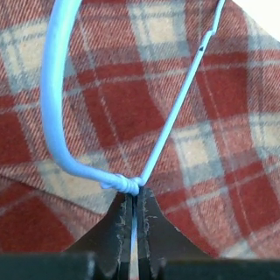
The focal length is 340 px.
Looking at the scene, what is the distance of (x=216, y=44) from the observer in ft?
0.801

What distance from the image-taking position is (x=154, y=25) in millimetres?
232

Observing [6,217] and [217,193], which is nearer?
[6,217]

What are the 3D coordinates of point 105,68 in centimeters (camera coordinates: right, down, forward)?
(-2.2, -4.6, 22.1)

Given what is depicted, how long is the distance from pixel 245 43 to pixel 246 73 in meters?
0.021

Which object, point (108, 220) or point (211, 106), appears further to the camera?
point (211, 106)

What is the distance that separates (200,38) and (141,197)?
152mm

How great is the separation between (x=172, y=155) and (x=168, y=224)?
0.430 feet

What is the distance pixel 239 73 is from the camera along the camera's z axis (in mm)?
248

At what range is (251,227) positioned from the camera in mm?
250

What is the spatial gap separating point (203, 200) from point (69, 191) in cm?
9.3

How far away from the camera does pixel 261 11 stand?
1.042 feet

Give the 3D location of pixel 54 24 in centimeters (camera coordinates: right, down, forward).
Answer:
(-2.0, -2.8, 8.3)

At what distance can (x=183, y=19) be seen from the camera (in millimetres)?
239

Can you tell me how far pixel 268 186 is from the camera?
0.257 meters

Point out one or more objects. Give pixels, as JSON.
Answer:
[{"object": "pale blue wire hanger", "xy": [59, 75]}]

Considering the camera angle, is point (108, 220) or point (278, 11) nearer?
point (108, 220)

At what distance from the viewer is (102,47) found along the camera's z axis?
221mm
